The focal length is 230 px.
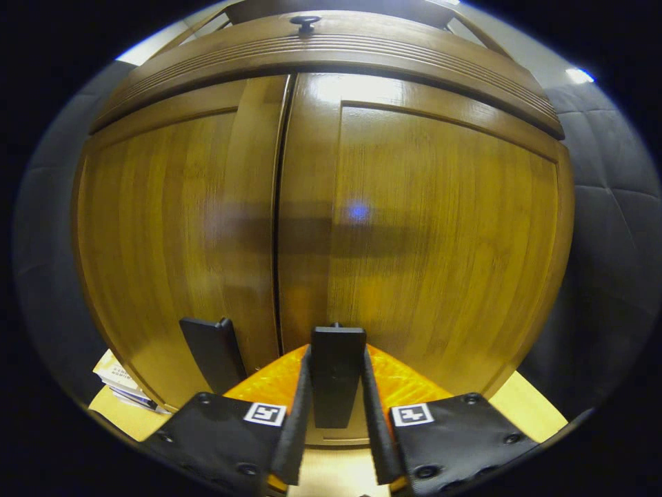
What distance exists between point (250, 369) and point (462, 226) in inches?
8.05

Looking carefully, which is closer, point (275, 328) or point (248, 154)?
point (248, 154)

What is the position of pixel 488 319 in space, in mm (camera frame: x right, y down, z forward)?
(136, 70, 147)

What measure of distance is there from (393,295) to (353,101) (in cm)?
14.3

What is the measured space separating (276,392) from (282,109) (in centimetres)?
17.5

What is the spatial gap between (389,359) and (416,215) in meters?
0.099

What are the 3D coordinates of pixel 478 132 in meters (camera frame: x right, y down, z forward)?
(0.101, -0.093, 0.108)

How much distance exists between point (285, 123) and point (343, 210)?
0.237ft

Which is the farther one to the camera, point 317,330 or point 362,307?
point 362,307

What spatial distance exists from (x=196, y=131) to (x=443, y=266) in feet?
0.651

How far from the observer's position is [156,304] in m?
0.139

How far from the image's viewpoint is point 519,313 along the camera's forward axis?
14.8 cm

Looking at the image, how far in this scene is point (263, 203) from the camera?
0.124 m

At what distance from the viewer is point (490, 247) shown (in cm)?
12.9

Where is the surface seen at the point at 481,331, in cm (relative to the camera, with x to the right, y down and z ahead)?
(13.3, 8.3, 15.0)

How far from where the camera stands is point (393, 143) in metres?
0.112

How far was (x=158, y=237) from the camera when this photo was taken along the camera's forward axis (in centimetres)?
12.7

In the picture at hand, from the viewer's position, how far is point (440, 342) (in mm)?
150

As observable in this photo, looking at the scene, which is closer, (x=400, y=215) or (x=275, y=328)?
(x=400, y=215)

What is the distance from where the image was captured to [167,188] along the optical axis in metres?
0.119

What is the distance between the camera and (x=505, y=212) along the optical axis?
0.122 meters
